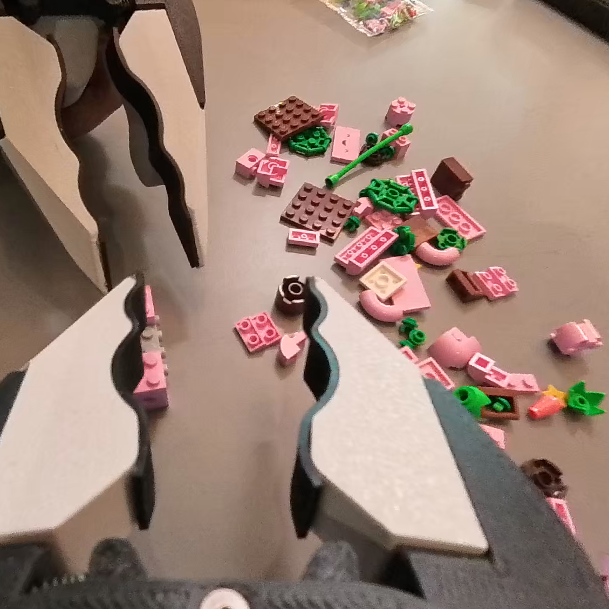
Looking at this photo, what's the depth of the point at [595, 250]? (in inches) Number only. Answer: 10.9
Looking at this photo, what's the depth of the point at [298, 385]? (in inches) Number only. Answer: 7.4
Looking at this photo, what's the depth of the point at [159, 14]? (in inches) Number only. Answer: 6.6
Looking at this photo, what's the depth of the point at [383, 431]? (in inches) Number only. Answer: 3.2
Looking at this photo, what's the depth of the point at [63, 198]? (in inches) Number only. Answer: 5.7
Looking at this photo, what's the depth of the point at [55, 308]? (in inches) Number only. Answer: 7.1
